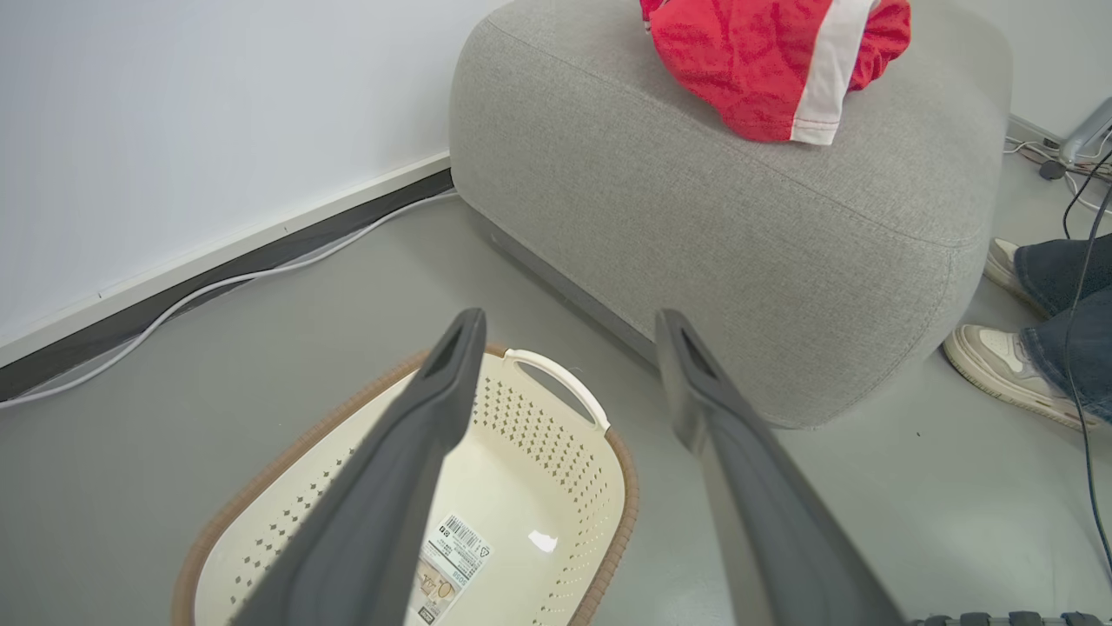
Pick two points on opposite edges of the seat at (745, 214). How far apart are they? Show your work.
True span ≈ 47.5 cm
Opposite edges: (479, 214), (993, 214)
Span in the image = 993 - 479 = 514 px
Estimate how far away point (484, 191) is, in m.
0.498
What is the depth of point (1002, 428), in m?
0.528
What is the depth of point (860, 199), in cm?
28.5
